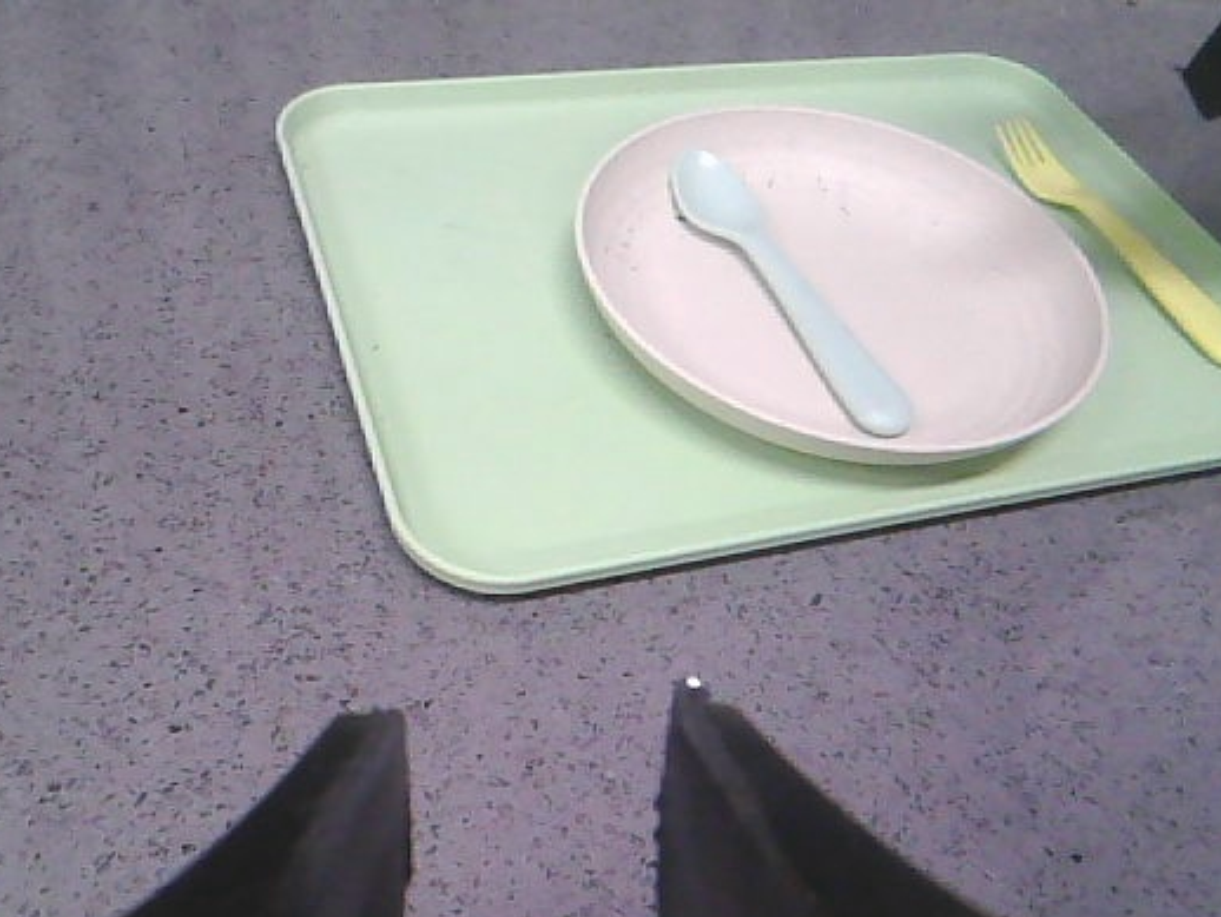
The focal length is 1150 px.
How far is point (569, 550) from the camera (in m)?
0.362
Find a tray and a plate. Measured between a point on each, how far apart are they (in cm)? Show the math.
Tray: pixel (536, 460), depth ≈ 38.5 cm
Plate: pixel (965, 288), depth ≈ 46.3 cm
Gap in the image plane ≈ 18.6 cm
Depth gap = 46.3 − 38.5 = 7.8 cm
Straight-line distance = √(gap in the image plane² + depth gap²) = √(18.6² + 7.8²) = 20.2 cm
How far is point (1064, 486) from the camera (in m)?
0.392
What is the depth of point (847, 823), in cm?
9.0
